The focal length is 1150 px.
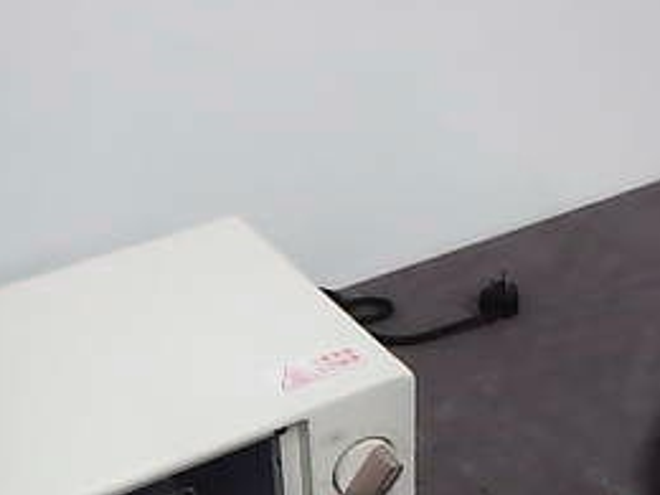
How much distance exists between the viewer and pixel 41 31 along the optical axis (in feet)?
2.64

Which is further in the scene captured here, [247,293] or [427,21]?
[427,21]

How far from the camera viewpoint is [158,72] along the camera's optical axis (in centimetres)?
86.1

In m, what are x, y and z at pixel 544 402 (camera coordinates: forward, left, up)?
(0.880, -0.162, -0.118)

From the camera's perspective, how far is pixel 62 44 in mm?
815

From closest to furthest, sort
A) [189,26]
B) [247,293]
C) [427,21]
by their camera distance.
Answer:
[247,293] → [189,26] → [427,21]

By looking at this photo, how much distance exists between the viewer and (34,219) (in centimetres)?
86.2

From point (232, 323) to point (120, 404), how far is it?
0.09 meters

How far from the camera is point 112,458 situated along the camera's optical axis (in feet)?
1.72

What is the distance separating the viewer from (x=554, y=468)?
0.82m

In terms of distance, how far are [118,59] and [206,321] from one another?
0.29 metres

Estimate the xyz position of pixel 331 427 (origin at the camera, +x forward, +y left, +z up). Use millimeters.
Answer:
(564, -1, -89)

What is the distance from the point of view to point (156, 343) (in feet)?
1.99

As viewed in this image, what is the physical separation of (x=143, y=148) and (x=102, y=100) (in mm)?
52

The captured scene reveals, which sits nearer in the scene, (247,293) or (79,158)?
(247,293)

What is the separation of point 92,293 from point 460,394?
1.146 ft

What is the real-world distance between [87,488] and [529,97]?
660mm

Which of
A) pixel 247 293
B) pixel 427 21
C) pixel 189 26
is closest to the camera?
pixel 247 293

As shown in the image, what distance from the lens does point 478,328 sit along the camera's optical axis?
0.97m

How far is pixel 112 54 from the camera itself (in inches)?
32.99

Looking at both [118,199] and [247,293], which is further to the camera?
[118,199]

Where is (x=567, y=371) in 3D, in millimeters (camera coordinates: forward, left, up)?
(914, -186, -98)

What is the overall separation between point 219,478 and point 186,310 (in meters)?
0.11
